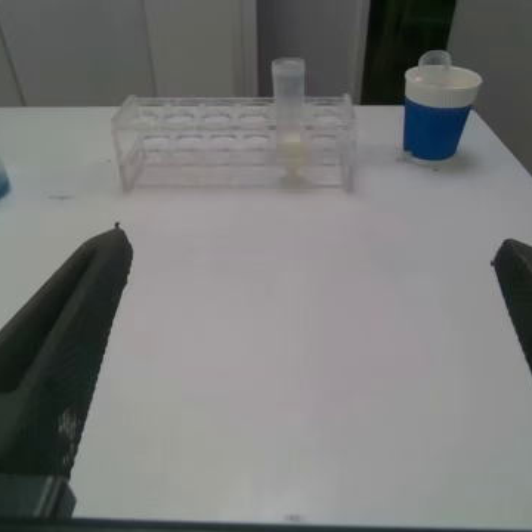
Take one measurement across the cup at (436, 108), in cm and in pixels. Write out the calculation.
Actual size ≈ 6.6 cm
Opposite edges: (406, 97), (465, 119)
Size in pixels = sqrt((465 - 406)^2 + (119 - 97)^2) = 63 px
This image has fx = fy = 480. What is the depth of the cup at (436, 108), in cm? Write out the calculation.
Depth = focal length * actual size / size in pixels = 480 * 6.6 / 63 = 50.3 cm
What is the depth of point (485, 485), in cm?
25.5
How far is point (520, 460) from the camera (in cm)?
26.5
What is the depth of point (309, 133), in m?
0.486
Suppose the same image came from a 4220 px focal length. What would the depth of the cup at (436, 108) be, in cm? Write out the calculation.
Depth = focal length * actual size / size in pixels = 4220 * 6.6 / 63 = 442.1 cm
